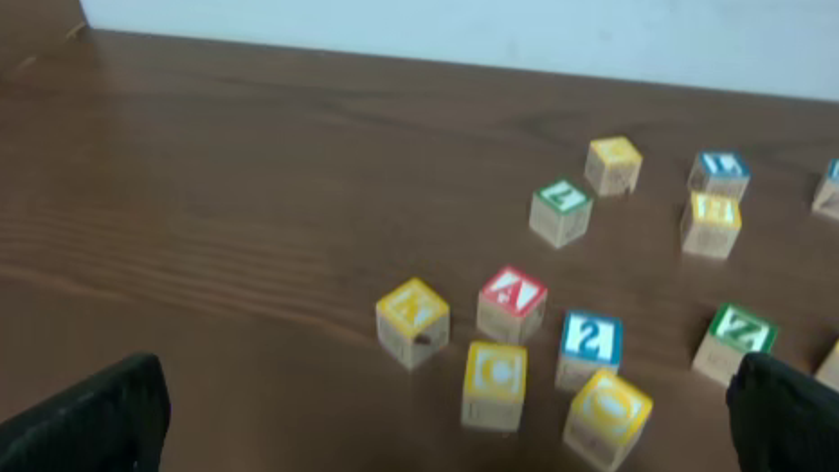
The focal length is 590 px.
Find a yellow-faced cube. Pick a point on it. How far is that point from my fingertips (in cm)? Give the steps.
Where the fingertips would meet: at (437, 387), depth ≈ 9.5 cm
Yellow-faced cube: at (413, 314), depth ≈ 31.5 cm
Ahead = object depth − fingertip depth = 31.5 − 9.5 = 22.0 cm
Right of the fingertips ≈ -1.5 cm
Down from the fingertips ≈ 3.8 cm
Distance = √(ahead² + right² + down²) = √(22.0² + (-1.5)² + 3.8²) = 22.4 cm
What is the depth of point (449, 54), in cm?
60.8
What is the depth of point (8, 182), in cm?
44.6
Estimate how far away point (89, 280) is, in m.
0.371
